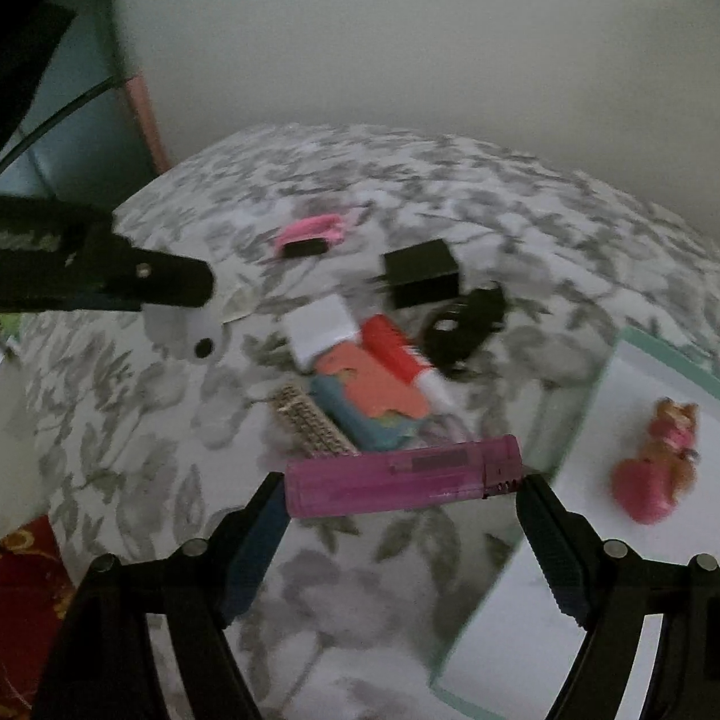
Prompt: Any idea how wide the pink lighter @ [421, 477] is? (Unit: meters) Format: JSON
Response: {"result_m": 0.019}

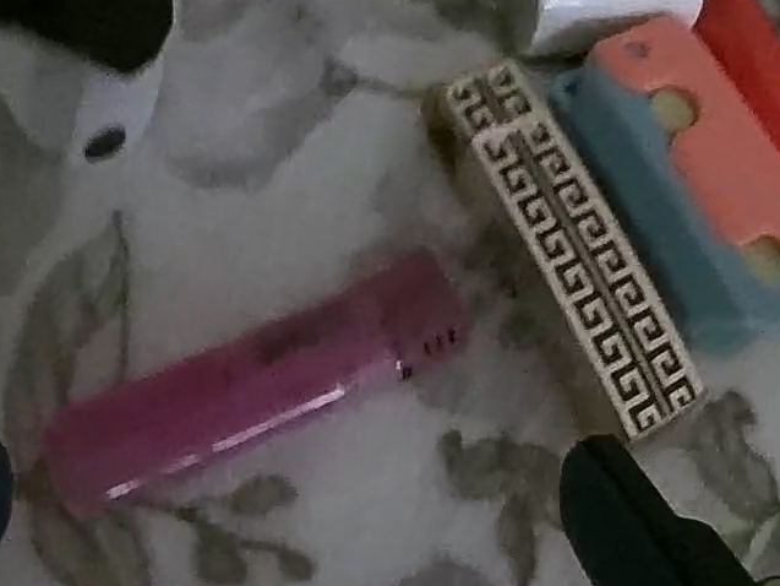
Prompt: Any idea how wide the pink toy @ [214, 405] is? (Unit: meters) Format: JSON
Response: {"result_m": 0.018}

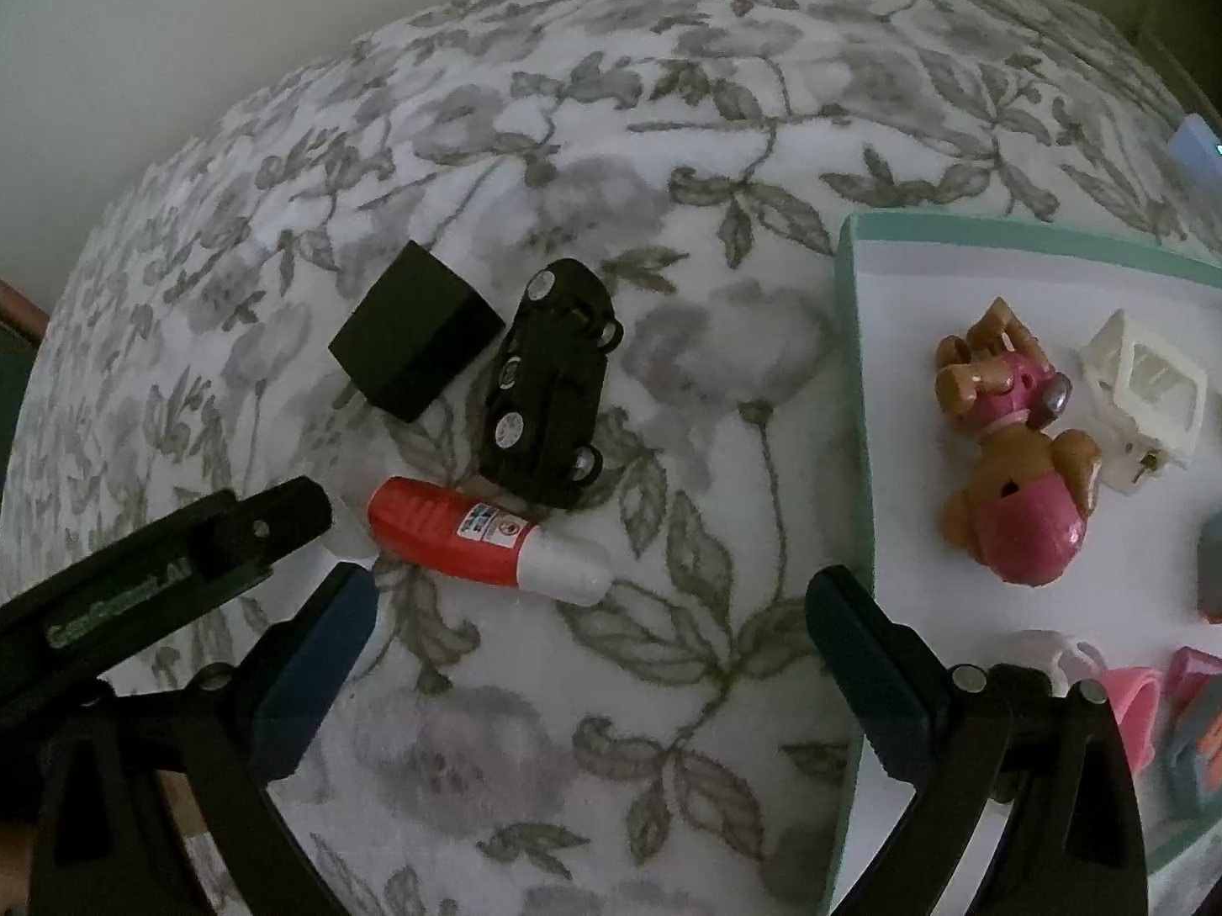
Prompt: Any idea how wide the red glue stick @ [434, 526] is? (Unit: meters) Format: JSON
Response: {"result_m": 0.022}

